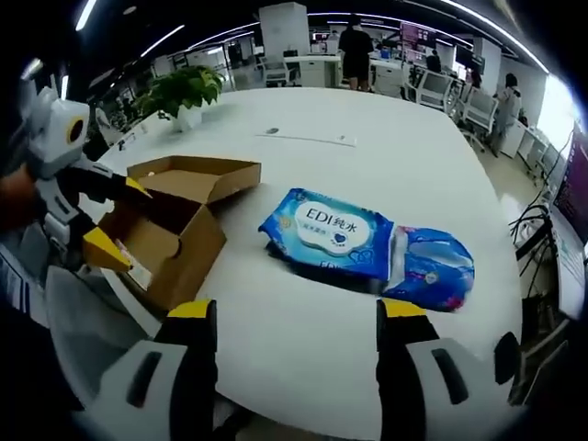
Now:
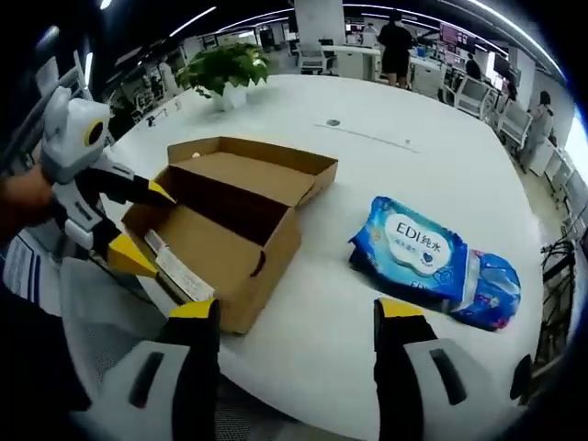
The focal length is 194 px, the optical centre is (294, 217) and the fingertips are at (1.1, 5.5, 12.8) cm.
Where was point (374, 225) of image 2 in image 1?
[284, 214]
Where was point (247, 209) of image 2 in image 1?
[181, 212]
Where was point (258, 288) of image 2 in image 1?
[180, 274]
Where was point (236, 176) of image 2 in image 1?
[175, 187]
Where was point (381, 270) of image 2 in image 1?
[289, 253]
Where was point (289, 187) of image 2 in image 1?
[205, 189]
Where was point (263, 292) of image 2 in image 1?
[185, 279]
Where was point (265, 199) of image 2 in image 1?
[188, 201]
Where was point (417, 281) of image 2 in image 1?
[327, 261]
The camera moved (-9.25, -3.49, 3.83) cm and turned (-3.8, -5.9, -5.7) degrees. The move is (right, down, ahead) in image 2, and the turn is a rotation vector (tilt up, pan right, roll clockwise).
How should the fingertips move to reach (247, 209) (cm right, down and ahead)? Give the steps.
Same point in image 1: (181, 212)
Lens distortion: too large to triangulate
Depth ≈ 27.3 cm
Right of the camera ≈ -6.8 cm
Down from the camera ≈ -1.2 cm
Offset = (right, down, depth) - fingertips = (-6.8, -1.2, 27.3) - (1.1, 5.5, 12.8) = (-7.9, -6.7, 14.5) cm
Would closing now pinch that exact spot? no
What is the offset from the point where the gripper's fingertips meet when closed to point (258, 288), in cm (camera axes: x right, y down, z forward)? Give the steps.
Same point in image 1: (180, 274)
Lens distortion: too large to triangulate
Depth ≈ 20.2 cm
Right of the camera ≈ -4.0 cm
Down from the camera ≈ 8.0 cm
Offset = (right, down, depth) - fingertips = (-4.0, 8.0, 20.2) - (1.1, 5.5, 12.8) = (-5.1, 2.5, 7.4) cm
Would closing now pinch that exact spot? no
